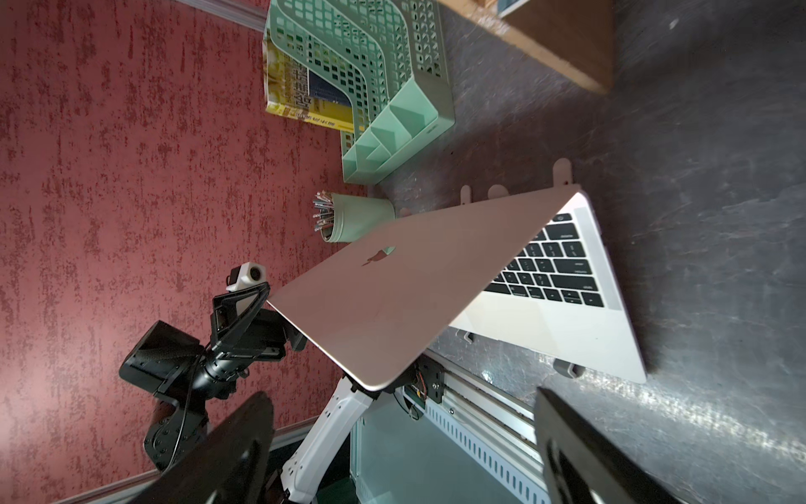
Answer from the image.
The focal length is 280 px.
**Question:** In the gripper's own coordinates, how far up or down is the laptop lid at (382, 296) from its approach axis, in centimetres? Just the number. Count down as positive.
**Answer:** 3.2

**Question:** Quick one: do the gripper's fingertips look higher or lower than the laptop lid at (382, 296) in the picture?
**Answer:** lower

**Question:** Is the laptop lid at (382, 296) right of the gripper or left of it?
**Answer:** left

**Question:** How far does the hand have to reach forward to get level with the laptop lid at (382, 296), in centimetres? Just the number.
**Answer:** 10.4

